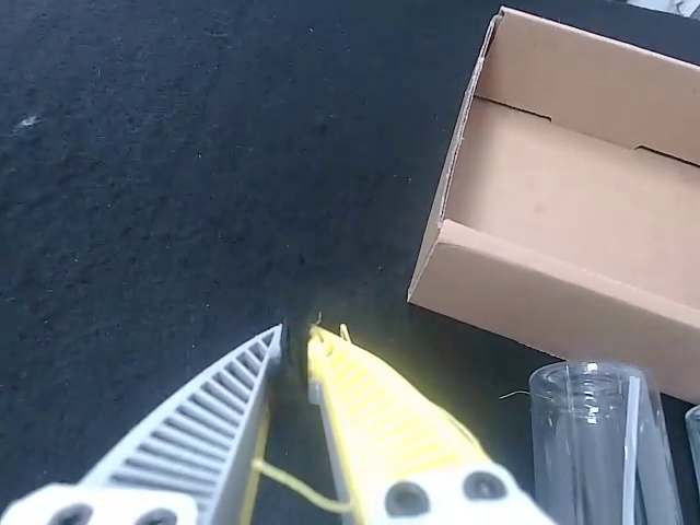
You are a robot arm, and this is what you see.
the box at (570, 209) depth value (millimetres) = 254
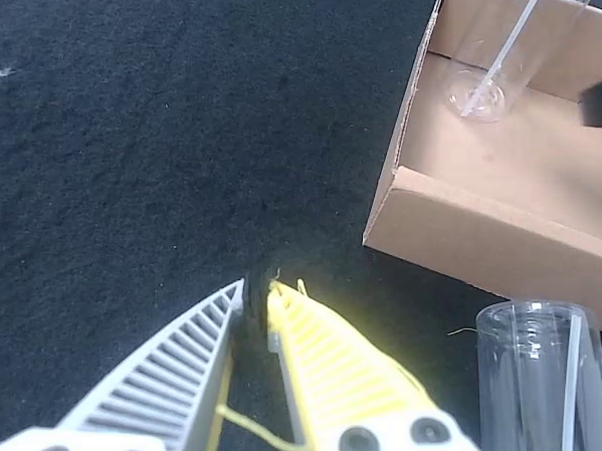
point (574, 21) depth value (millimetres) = 222
